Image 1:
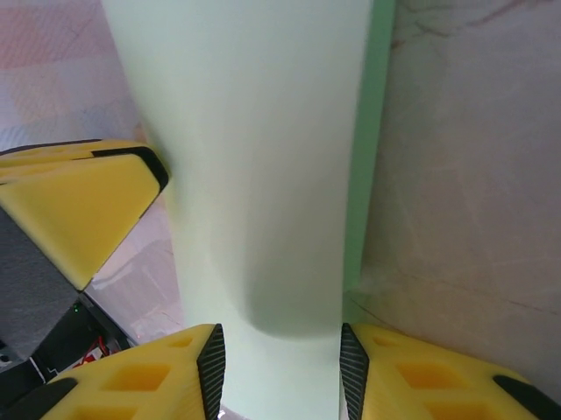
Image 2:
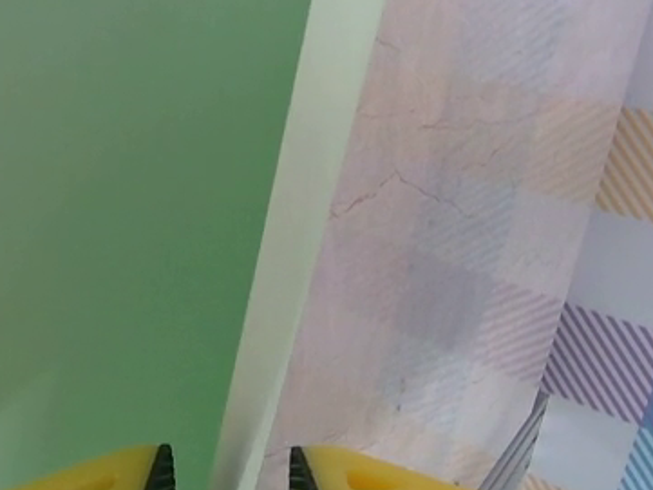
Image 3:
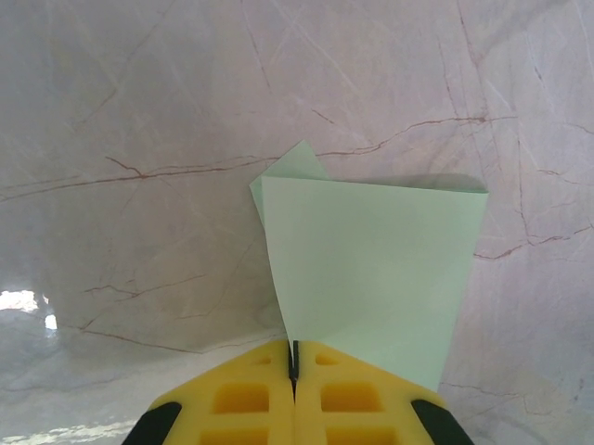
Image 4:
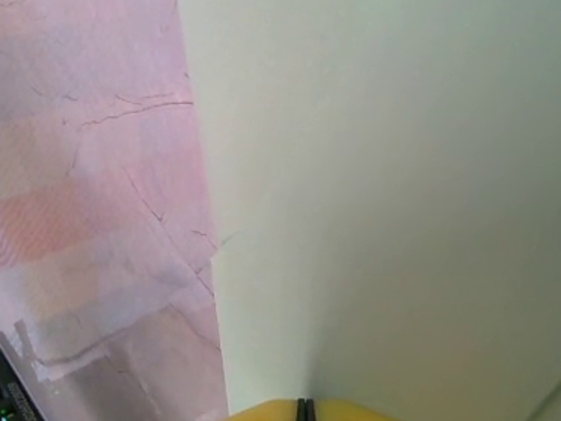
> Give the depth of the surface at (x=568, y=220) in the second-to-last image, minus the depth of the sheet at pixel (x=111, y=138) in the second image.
3.7 cm
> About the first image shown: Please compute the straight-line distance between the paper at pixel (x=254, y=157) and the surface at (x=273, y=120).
1.5 cm
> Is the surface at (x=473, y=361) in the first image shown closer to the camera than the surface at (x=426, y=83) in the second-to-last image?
Yes
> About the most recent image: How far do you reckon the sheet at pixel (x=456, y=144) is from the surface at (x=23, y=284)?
26.8 cm
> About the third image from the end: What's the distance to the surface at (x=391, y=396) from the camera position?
26.8 cm
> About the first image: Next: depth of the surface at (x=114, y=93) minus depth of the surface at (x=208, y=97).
3.2 cm
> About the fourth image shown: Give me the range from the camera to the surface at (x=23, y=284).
28.3 cm
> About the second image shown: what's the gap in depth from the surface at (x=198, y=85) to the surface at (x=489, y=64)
13.3 cm
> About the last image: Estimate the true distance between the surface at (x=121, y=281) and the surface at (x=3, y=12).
8.2 cm
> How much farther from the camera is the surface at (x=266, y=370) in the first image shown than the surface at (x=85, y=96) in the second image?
6.1 cm
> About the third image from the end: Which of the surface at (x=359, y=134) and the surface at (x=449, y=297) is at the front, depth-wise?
The surface at (x=359, y=134)
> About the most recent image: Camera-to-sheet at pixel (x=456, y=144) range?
5.8 cm
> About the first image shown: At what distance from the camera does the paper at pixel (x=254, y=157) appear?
9.9 cm
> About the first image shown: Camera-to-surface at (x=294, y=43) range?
7.2 cm
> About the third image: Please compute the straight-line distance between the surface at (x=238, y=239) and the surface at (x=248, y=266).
0.8 cm
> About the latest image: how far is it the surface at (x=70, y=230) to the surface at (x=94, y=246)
1.9 cm
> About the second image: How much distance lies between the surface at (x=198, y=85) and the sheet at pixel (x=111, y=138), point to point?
2.1 cm
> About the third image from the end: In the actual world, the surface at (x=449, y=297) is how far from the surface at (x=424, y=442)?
7.8 cm
